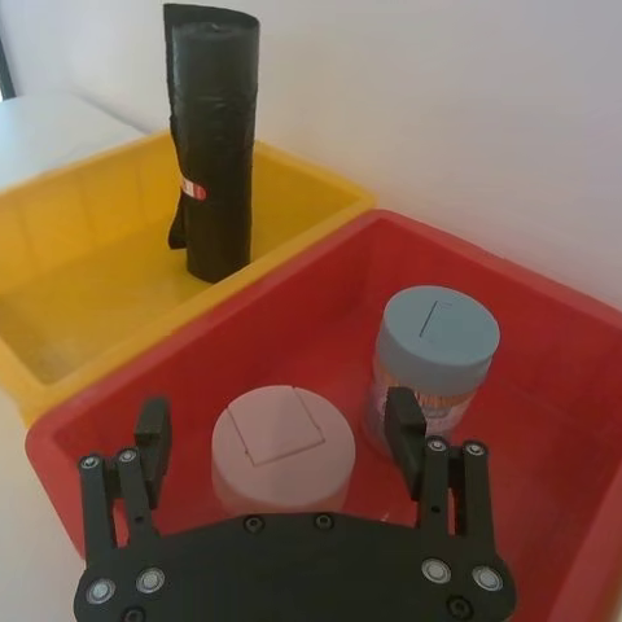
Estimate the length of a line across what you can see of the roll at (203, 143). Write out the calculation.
True size: about 4.6 cm
Edge pixels: (174, 143), (253, 143)
Size in pixels = 253 - 174 = 79 px
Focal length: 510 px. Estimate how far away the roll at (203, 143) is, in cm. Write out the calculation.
Depth = focal length * true size / size in pixels = 510 * 4.6 / 79 = 29.7 cm
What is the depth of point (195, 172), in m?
0.302
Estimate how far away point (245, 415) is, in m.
0.180
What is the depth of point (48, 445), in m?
0.187
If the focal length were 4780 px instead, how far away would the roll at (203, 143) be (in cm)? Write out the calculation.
Depth = focal length * true size / size in pixels = 4780 * 4.6 / 79 = 278.3 cm
